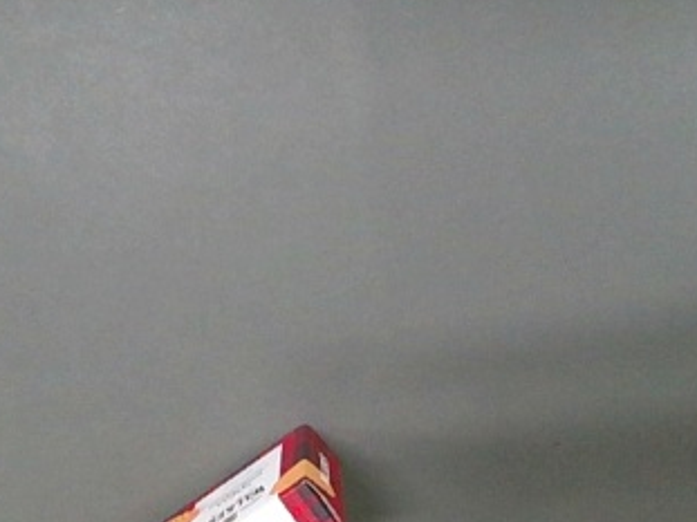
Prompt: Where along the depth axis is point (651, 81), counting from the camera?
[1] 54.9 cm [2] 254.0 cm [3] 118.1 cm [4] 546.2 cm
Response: 1

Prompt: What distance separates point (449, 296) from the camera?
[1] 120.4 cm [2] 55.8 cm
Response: 2

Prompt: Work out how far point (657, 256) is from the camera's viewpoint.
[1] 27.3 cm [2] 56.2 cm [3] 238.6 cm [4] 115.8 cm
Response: 2

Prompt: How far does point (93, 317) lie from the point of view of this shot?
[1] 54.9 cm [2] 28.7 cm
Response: 1

